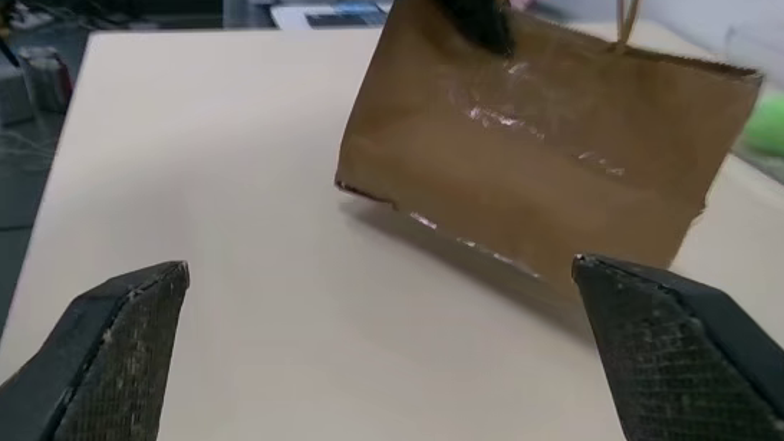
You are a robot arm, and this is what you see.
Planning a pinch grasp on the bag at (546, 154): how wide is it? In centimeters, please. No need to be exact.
13 centimetres
